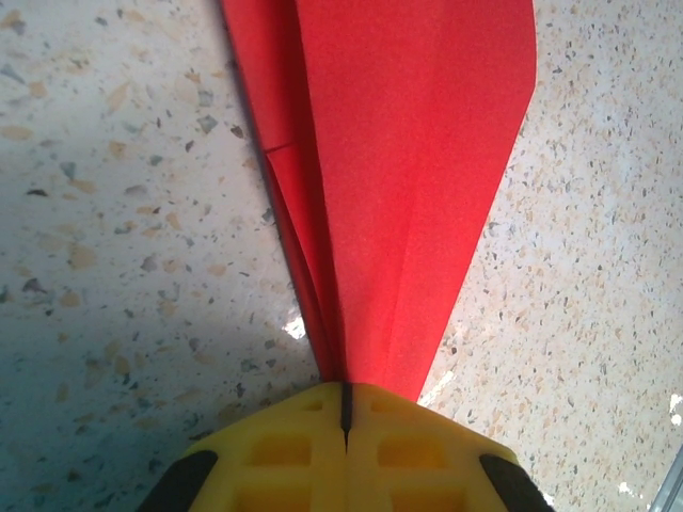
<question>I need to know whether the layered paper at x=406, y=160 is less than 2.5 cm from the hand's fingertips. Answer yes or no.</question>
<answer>no</answer>
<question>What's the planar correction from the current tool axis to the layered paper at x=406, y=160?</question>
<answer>right 1.3 cm / up 5.0 cm</answer>
